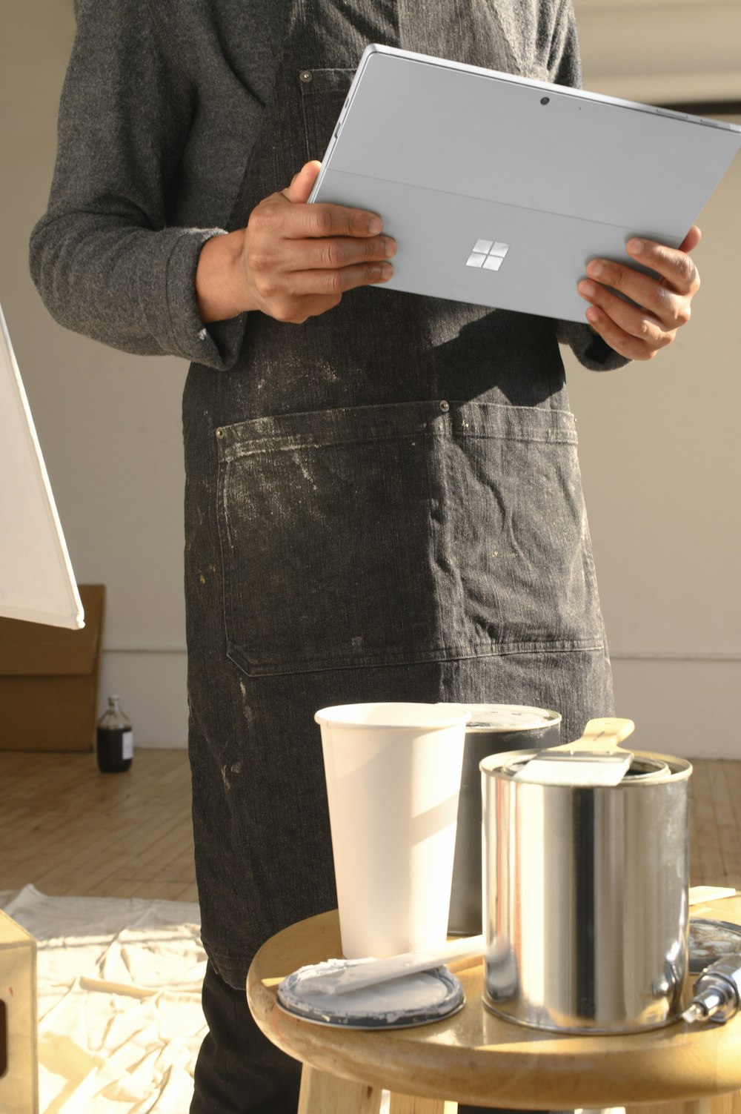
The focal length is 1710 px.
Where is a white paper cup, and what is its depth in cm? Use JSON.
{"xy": [393, 821], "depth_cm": 93.3}
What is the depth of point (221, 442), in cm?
138.3
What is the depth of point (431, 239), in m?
1.25
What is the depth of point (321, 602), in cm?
132.2
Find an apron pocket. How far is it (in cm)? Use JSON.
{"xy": [404, 536], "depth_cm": 132.5}
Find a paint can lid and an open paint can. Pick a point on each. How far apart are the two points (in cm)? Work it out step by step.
Paint can lid: pixel (373, 999), depth ≈ 88.5 cm
Open paint can: pixel (586, 896), depth ≈ 85.4 cm
Difference across the image ≈ 12.2 cm
Depth difference = 88.5 - 85.4 = 3.1 cm
Distance = √(difference across the image² + depth difference²) = √(12.2² + 3.1²) = 12.6 cm
